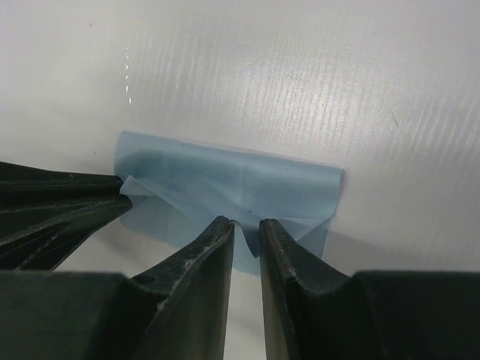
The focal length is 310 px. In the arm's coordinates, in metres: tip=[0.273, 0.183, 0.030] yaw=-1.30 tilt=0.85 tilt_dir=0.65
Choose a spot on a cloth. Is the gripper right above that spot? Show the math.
Cloth: at (237, 186)
Spot straight below the gripper: (262, 217)
Offset right in the image ≈ -0.014 m
Offset up in the image ≈ 0.016 m
Image right, in the arm's axes = (cos(yaw), sin(yaw)) = (cos(-1.30), sin(-1.30)) = (0.267, -0.964)
Image up, in the arm's axes = (-sin(yaw), cos(yaw)) = (0.964, 0.267)
Move = offset right * image right + offset up * image up = -0.014 * (0.267, -0.964) + 0.016 * (0.964, 0.267) = (0.012, 0.018) m
Goal = tip + move = (0.273, 0.183) + (0.012, 0.018) = (0.285, 0.201) m
Distance to move = sqrt(0.012^2 + 0.018^2) = 0.022 m
Lined up (within 0.02 m)? 0.022 >= 0.02, so no
